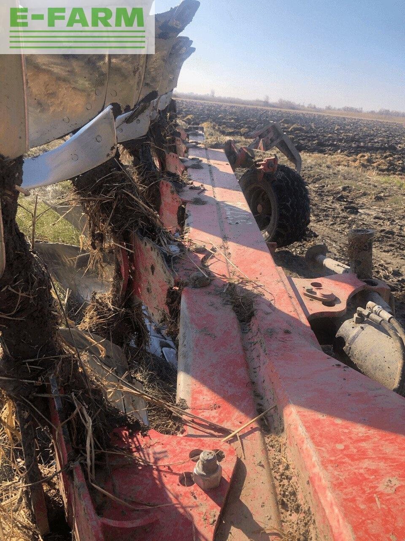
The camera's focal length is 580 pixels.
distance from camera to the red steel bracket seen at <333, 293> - 1.71 m
